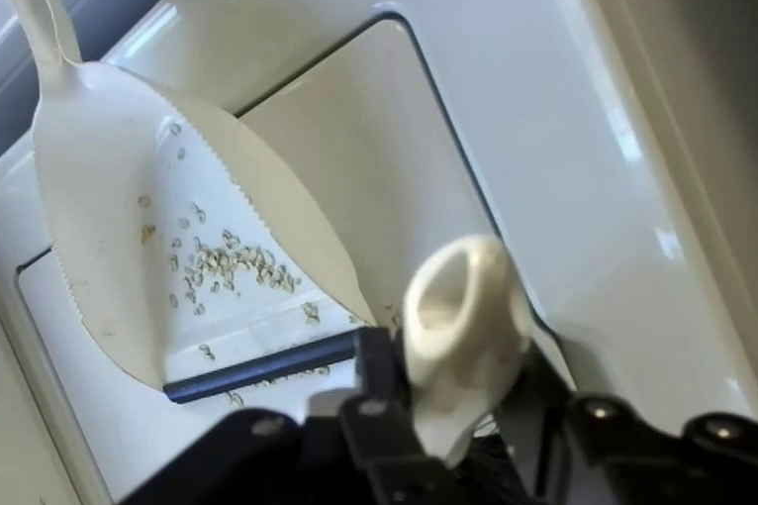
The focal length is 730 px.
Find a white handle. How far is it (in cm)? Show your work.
Position in the image: (468, 314)
Edges: (405, 351), (525, 351)
Apparent size = 525 - 405 = 120 px
Real size ≈ 2.5 cm
Distance from the camera = focal length × real size / apparent size = 730 × 2.5 / 120 = 15.2 cm
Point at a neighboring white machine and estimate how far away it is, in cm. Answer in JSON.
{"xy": [473, 106], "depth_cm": 35.1}
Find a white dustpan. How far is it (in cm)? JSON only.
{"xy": [151, 215], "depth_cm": 50.5}
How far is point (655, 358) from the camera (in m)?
0.33
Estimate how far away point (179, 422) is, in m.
0.55
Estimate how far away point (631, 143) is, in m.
0.31
